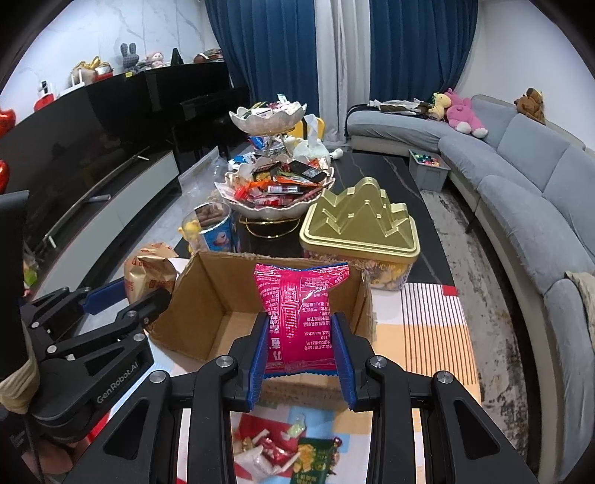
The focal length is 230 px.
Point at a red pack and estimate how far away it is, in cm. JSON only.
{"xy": [294, 296], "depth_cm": 11.5}
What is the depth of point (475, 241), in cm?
104.2
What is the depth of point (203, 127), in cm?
161.6
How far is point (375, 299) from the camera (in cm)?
39.9
